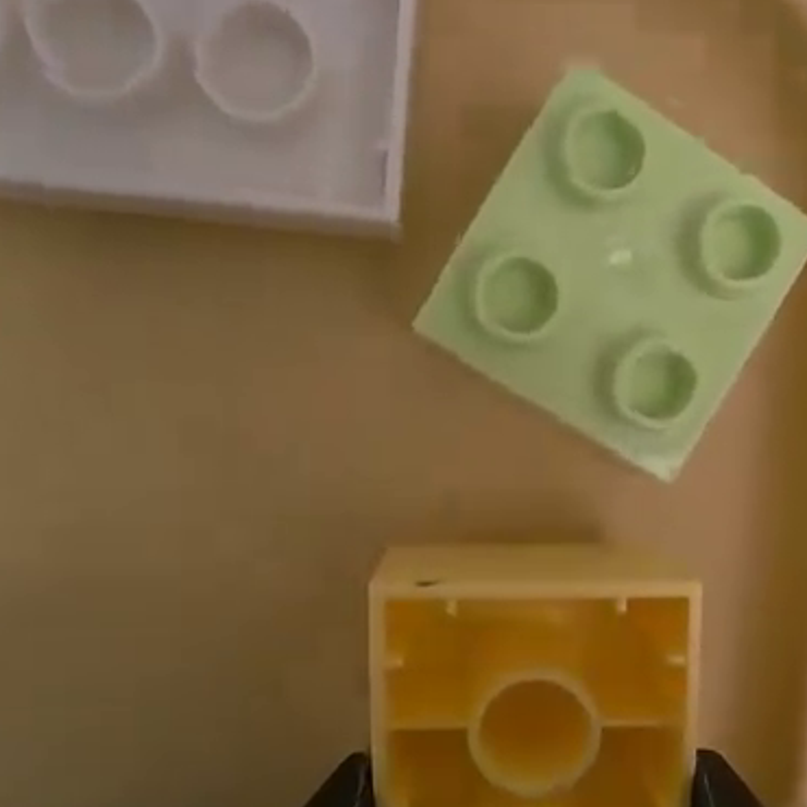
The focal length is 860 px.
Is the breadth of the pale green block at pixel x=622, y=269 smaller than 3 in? Yes.
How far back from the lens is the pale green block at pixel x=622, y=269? That's 8.8 cm.
